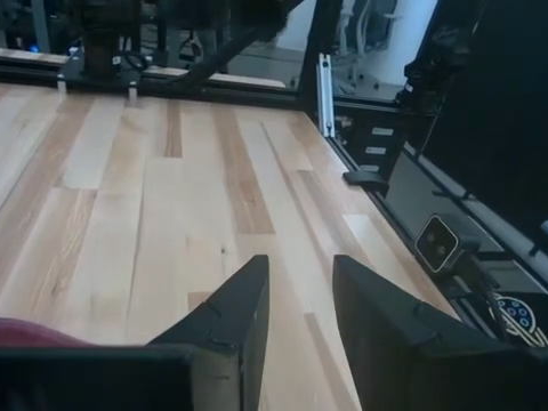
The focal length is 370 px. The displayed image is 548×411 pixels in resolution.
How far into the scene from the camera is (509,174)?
6.889 feet

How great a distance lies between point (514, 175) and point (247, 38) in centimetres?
201.8

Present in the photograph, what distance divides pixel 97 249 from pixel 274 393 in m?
0.188

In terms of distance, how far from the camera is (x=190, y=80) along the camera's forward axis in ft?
2.066

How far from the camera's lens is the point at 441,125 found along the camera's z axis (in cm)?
260.3

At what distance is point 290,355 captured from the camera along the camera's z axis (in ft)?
0.859

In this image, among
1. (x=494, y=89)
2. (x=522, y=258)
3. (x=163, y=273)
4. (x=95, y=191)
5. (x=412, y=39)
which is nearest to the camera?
(x=163, y=273)

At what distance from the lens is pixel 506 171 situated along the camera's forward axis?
2.123m

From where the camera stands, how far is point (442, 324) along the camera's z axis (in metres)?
0.066

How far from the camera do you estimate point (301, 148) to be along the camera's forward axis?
561 millimetres

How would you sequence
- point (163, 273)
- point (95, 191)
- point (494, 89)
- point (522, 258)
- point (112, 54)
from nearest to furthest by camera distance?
point (163, 273) < point (95, 191) < point (112, 54) < point (522, 258) < point (494, 89)

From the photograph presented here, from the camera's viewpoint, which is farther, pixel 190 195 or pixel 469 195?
pixel 469 195

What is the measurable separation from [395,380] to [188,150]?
45.8 cm

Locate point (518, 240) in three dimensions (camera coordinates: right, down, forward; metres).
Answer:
(1.356, 0.193, 2.045)

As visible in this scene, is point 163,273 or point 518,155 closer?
point 163,273

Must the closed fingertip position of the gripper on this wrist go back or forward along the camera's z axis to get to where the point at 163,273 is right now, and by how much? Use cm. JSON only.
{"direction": "forward", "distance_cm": 19.4}

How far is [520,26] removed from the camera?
2.004 m

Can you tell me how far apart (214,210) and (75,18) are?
39.4 cm

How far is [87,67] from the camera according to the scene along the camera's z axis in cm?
59.4

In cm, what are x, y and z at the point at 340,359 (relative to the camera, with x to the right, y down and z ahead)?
(4.8, 11.1, 26.7)

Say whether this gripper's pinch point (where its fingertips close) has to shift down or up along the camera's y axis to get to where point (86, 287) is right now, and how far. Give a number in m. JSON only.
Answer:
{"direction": "down", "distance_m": 0.042}

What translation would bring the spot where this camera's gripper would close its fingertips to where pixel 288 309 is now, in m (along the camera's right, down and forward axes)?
(0.003, 0.064, 0.186)

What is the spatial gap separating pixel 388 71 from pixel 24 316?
4087 millimetres

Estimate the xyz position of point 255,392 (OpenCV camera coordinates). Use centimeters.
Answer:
(-0.4, 4.0, 7.8)

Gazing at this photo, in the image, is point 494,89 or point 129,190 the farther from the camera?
point 494,89

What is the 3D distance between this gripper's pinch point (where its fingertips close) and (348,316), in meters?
0.022

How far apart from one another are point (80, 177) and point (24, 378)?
15.94 inches
